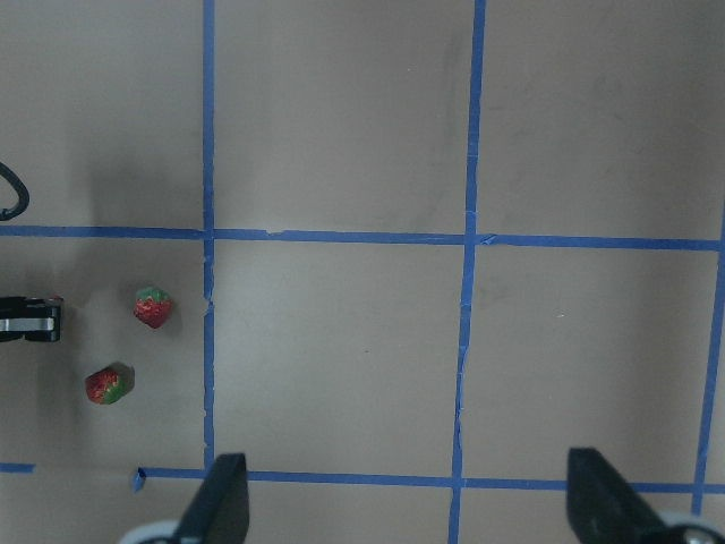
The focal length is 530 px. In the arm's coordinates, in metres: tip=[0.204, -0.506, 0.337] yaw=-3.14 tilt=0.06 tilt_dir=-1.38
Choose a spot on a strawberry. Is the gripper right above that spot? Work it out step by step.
Strawberry: at (154, 305)
Where the gripper would land: (385, 318)
Error right in the picture ≈ -0.206 m
Error up in the picture ≈ 0.019 m
Picture right, in the arm's axes = (cos(yaw), sin(yaw)) = (cos(-3.14), sin(-3.14)) = (-1.000, -0.002)
Picture up, in the arm's axes = (-sin(yaw), cos(yaw)) = (0.002, -1.000)
Move = error right · picture right + error up · picture up = -0.206 · (-1.000, -0.002) + 0.019 · (0.002, -1.000) = (0.206, -0.019) m
New position = tip + move = (0.204, -0.506) + (0.206, -0.019) = (0.410, -0.525) m
Distance to move = √(0.206² + (-0.019)²) = 0.207 m
Lined up (within 0.02 m)? 0.207 ≥ 0.02, so no
